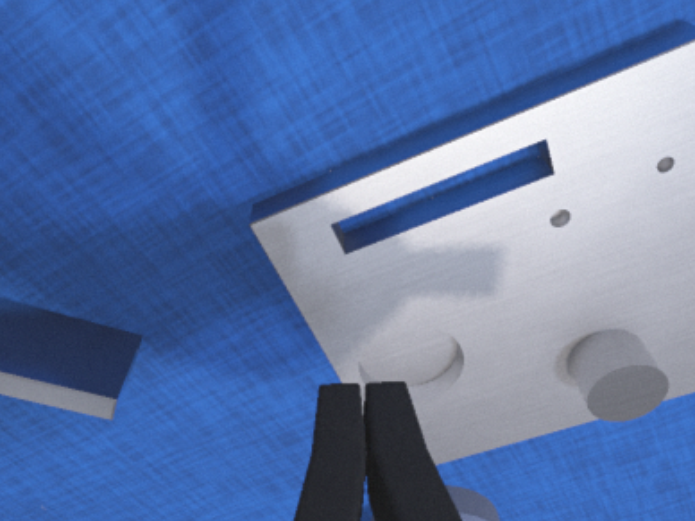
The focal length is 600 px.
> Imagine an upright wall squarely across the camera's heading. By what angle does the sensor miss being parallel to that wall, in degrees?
roughly 59°
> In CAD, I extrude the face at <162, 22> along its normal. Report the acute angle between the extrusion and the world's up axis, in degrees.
roughly 0°
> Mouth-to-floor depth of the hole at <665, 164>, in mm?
roughly 6 mm
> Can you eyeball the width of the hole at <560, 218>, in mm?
roughly 6 mm
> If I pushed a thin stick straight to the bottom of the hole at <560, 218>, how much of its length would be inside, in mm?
roughly 7 mm
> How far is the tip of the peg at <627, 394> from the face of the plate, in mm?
roughly 19 mm
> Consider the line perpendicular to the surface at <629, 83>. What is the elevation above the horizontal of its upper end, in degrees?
roughly 90°
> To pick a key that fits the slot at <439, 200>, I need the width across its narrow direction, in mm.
roughly 12 mm
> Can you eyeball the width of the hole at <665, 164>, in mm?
roughly 5 mm
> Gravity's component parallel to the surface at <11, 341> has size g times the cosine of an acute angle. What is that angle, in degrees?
roughly 0°
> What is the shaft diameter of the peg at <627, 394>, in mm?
roughly 27 mm
